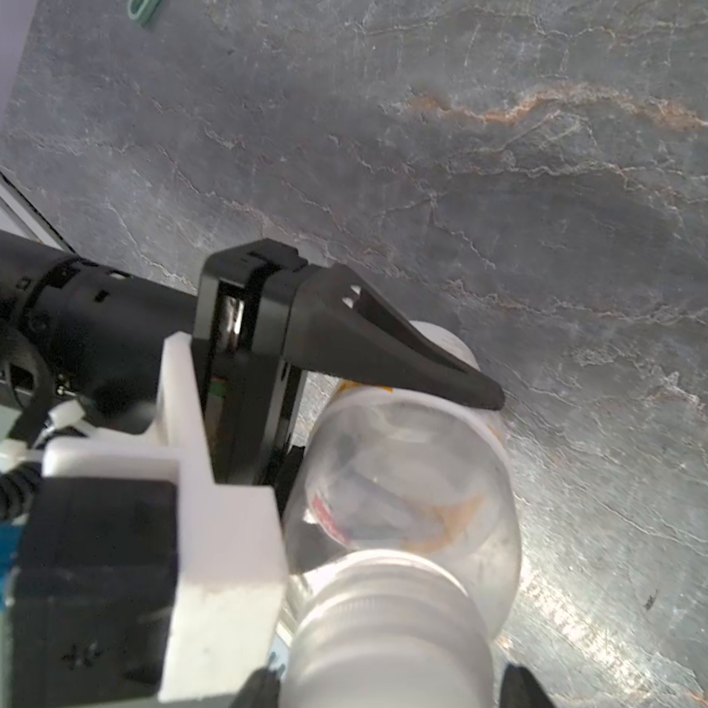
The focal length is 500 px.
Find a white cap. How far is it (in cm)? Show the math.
Pixel: (384, 702)
Edge pixels: (289, 661), (491, 704)
Size in pixels = sqrt((491 - 289)**2 + (704 - 661)**2) = 207 px
Physical size ~ 3.7 cm
Distance = focal length * physical size / size in pixels = 500 * 3.7 / 207 = 8.9 cm
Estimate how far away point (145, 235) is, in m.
0.420
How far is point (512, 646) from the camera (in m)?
0.292
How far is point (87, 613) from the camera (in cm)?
7.9
